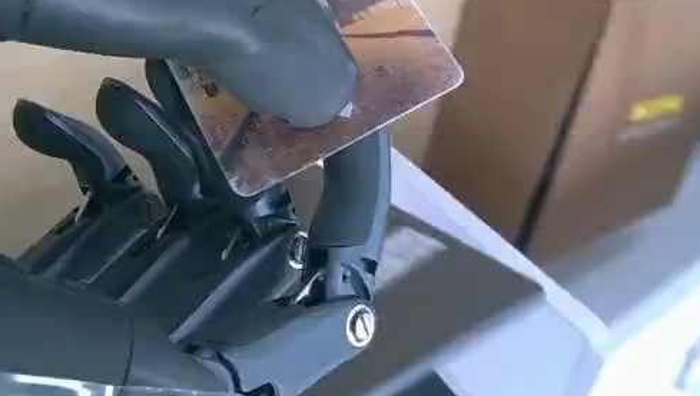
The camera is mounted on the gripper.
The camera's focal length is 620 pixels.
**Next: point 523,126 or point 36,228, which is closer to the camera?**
point 36,228

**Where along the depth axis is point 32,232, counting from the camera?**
approx. 404 mm

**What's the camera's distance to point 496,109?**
approx. 497 mm

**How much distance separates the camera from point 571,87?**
approx. 434 mm

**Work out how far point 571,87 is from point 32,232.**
approx. 380 mm

